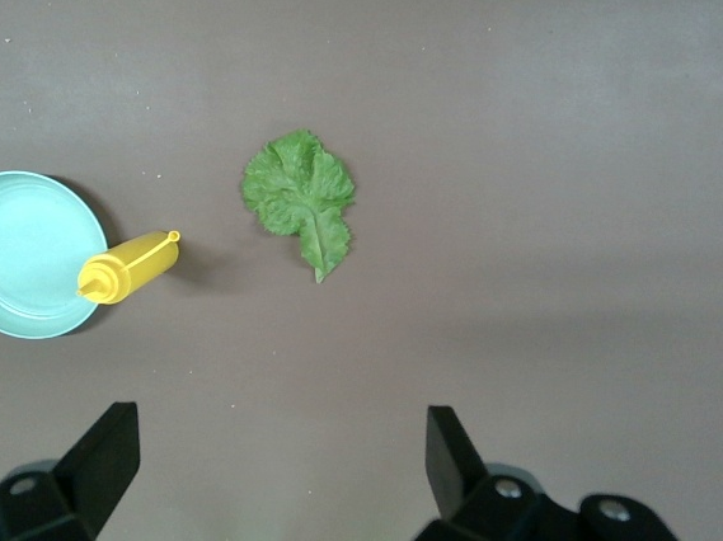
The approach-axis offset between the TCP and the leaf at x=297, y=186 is 39.6 cm.
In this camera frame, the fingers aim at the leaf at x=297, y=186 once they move up.
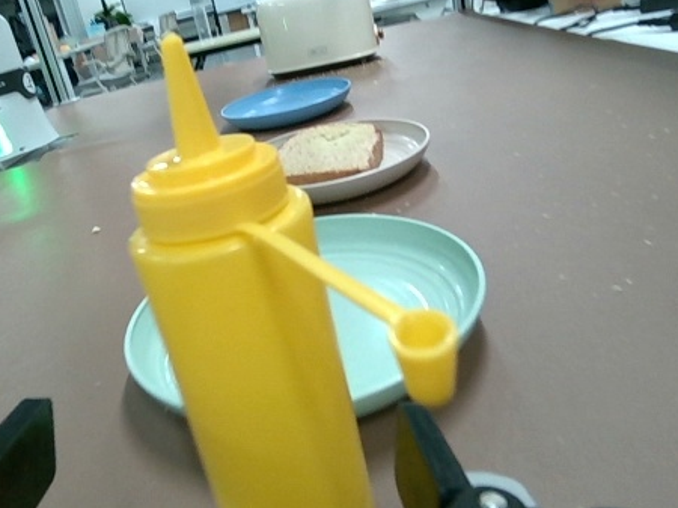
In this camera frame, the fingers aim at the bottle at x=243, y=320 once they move up.
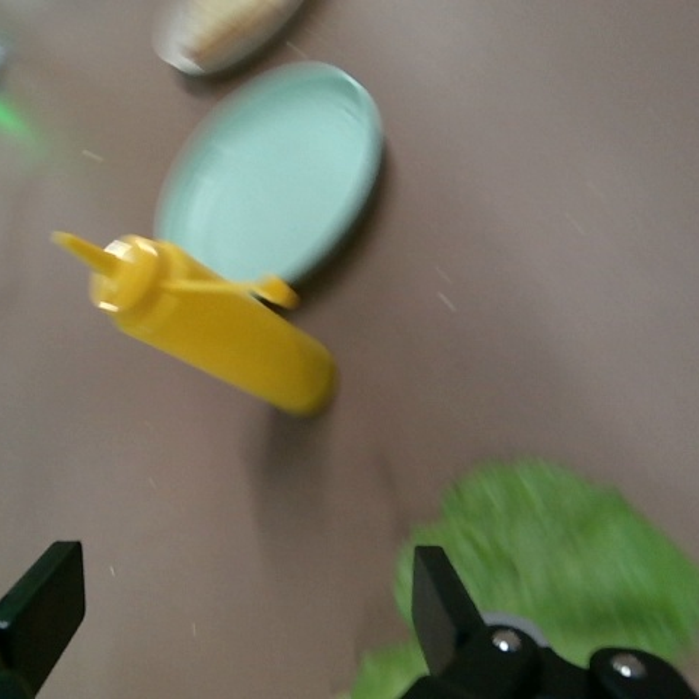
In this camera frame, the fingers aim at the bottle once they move up.
